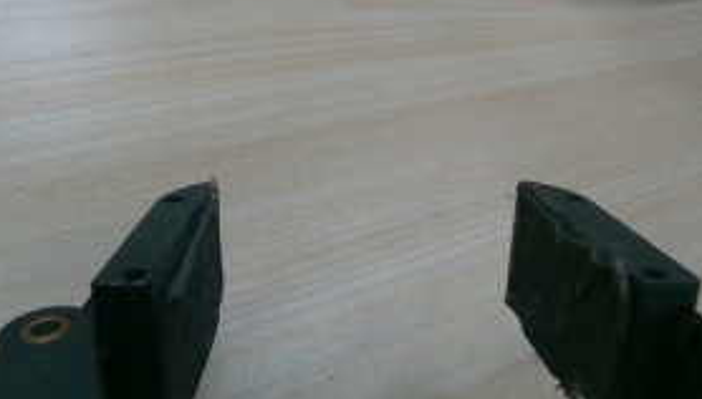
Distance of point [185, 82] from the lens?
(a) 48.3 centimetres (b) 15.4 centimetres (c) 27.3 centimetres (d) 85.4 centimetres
b

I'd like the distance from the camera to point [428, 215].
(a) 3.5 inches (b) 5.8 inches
b

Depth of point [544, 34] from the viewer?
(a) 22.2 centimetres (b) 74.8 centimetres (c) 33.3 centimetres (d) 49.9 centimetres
a

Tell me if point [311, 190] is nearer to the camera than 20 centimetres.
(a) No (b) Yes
b

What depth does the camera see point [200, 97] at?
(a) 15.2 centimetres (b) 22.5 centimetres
a

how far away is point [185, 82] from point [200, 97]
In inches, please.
0.3 inches

